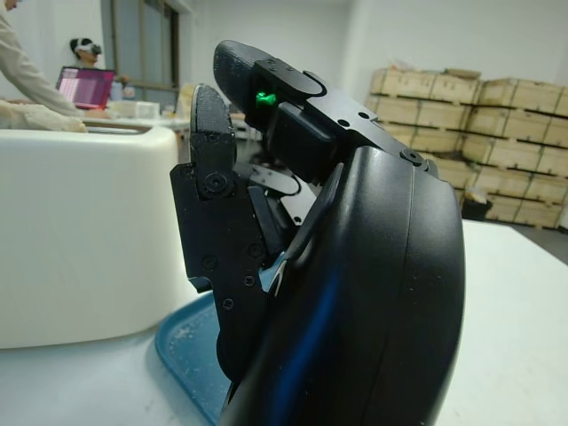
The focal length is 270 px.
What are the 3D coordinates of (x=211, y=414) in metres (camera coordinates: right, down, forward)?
(-0.043, 0.142, 0.183)

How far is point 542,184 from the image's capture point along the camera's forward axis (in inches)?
108.01

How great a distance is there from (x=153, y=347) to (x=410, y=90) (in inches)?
140.36

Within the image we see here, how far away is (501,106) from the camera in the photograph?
2.638 m

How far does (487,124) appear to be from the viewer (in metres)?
2.777

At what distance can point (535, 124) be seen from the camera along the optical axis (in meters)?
2.561

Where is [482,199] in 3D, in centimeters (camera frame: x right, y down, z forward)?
(219.5, -9.6, 278.3)

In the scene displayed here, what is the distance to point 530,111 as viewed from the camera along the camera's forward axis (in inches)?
99.78

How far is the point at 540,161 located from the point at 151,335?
378.7cm

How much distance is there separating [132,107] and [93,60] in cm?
182.3

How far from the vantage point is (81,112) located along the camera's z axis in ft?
3.789

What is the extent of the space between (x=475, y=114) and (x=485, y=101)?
0.589ft

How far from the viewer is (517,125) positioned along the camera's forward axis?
260.2cm

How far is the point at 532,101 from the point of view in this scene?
2.497 m

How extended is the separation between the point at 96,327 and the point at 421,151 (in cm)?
364.8

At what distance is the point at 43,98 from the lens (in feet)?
3.468

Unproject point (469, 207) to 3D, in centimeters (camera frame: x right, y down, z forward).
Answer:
(208.5, -1.2, 281.5)
